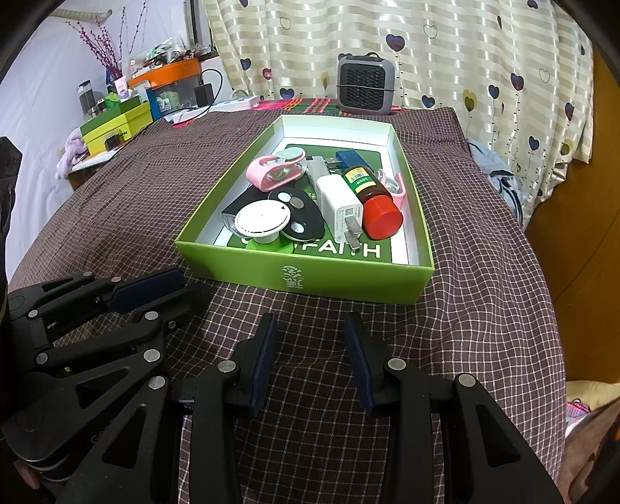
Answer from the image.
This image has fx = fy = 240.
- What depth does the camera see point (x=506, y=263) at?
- 14.6 cm
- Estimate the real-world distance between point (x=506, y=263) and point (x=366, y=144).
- 22.2 cm
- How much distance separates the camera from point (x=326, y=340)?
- 12.0 cm
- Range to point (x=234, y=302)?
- 13.8 cm
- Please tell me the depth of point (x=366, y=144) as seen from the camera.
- 28.0 cm
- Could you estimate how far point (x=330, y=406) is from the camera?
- 9.4 cm
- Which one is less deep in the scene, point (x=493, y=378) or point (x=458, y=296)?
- point (x=493, y=378)
